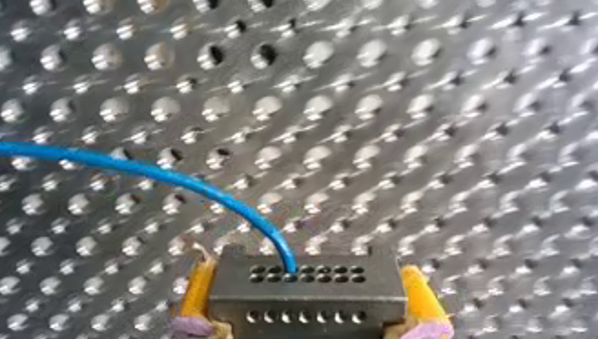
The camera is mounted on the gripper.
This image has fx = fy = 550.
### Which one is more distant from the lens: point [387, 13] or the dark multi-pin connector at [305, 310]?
point [387, 13]

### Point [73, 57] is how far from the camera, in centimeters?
21.1

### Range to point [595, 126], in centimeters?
21.2

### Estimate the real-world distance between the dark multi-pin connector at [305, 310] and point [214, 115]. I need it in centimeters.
12.1

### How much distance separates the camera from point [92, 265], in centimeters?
24.2

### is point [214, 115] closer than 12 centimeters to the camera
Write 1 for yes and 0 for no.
0

